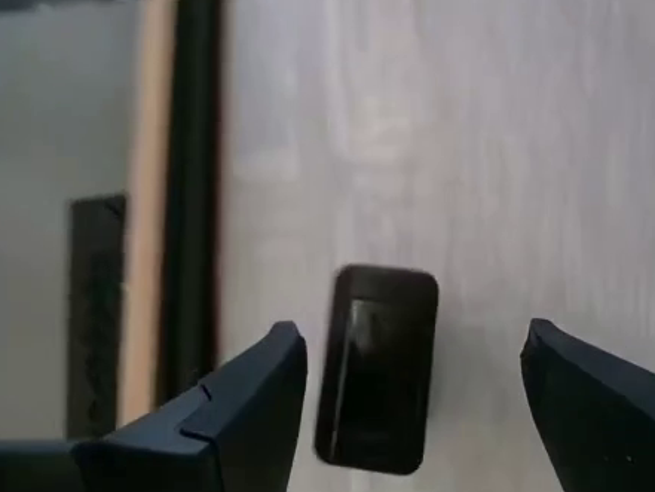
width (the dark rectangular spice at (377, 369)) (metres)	0.030
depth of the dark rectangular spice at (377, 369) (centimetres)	13.6
